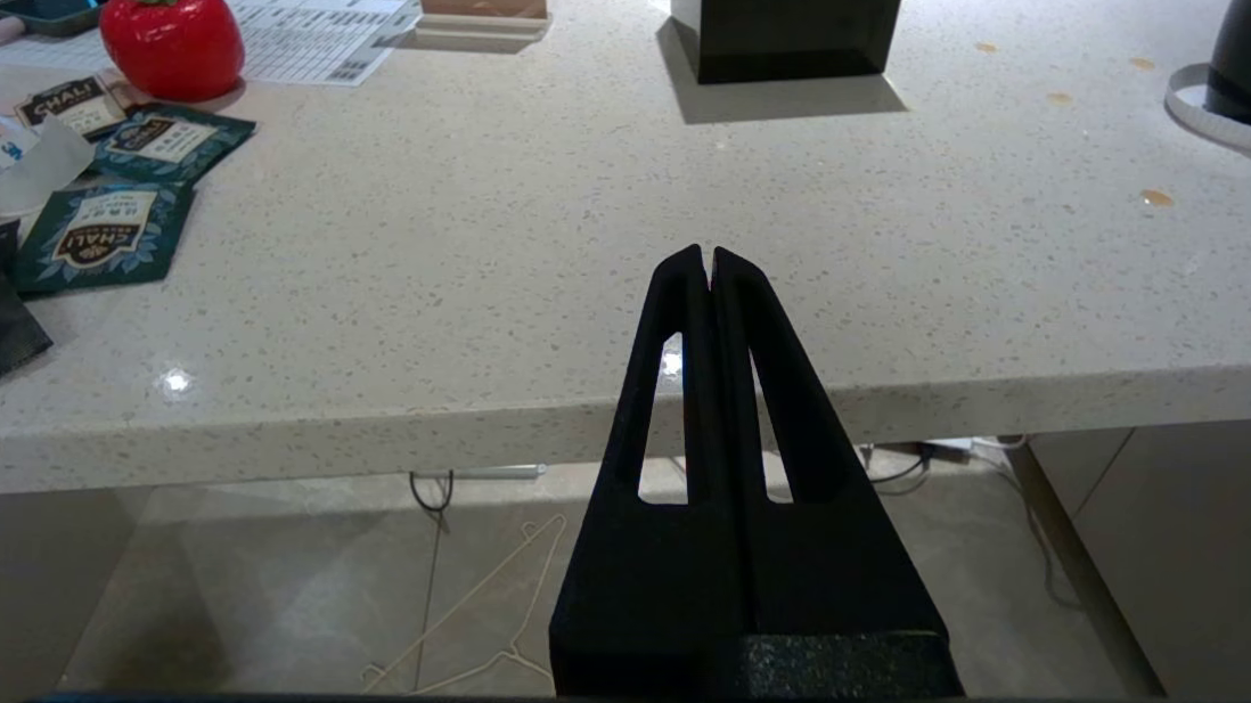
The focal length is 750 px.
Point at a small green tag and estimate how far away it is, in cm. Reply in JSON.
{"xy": [103, 238], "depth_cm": 37.2}
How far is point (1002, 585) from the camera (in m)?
1.128
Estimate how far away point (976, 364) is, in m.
0.315
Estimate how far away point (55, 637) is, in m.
1.054
